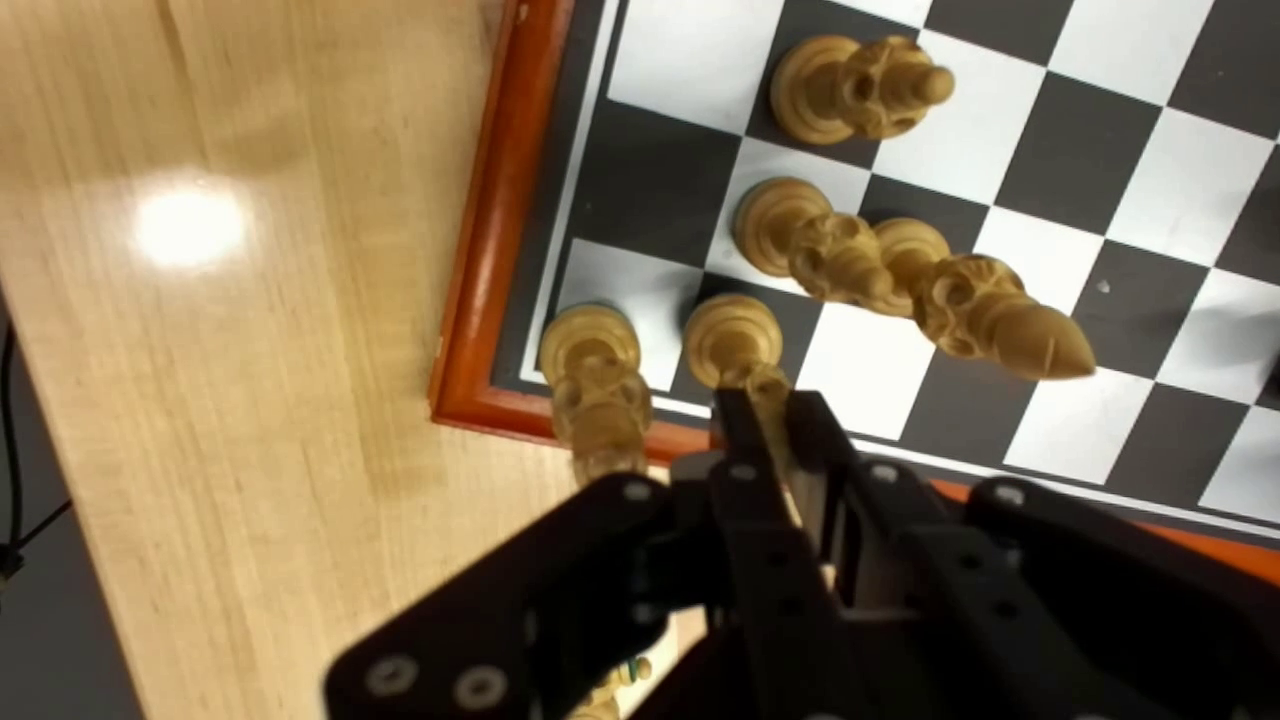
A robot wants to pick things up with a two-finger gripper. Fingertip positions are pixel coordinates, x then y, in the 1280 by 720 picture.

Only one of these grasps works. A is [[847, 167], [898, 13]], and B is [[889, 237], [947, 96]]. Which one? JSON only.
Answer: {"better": "A", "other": "blocked"}

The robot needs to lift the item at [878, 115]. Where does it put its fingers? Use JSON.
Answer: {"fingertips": [[854, 172], [856, 0]]}

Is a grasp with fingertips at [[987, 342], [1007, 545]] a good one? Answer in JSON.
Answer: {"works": false, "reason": "finger_hits_object"}

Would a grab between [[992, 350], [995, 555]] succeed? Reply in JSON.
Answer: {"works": false, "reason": "finger_hits_object"}

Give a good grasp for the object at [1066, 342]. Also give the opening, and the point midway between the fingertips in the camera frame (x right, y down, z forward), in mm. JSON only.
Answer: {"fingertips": [[919, 413], [1055, 209]], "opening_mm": 54, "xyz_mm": [79, -10, 169]}

